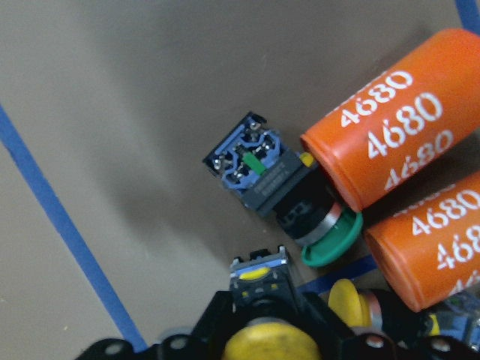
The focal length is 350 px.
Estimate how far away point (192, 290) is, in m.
0.20
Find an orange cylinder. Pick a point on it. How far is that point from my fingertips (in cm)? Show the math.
Where the fingertips would meet: at (268, 306), depth ≈ 16.0 cm
Orange cylinder: at (409, 115), depth ≈ 14.1 cm
Ahead = object depth − fingertip depth = 14.1 − 16.0 = -1.9 cm
Right of the fingertips ≈ 5.5 cm
Down from the fingertips ≈ -8.4 cm
Distance = √(ahead² + right² + down²) = √((-1.9)² + 5.5² + (-8.4)²) = 10.2 cm
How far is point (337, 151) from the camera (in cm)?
14.4
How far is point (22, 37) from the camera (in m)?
0.17
